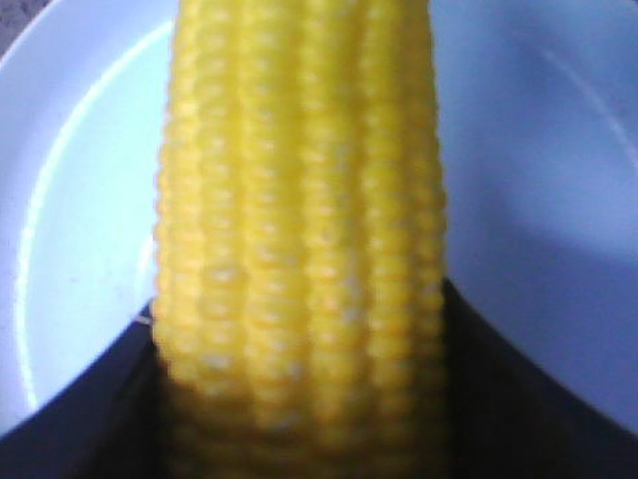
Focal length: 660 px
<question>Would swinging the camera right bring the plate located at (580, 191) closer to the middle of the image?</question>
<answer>yes</answer>
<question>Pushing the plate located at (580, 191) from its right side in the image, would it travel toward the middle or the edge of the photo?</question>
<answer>the middle</answer>
